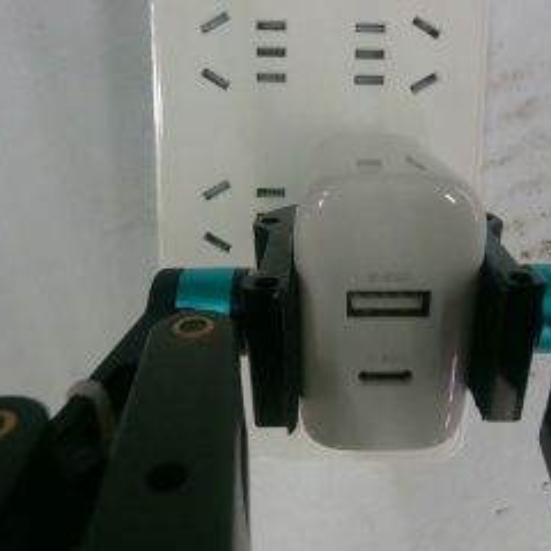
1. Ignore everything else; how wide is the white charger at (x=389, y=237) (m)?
Close to 0.024 m.
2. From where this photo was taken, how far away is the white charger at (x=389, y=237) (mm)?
It's roughly 68 mm from the lens.
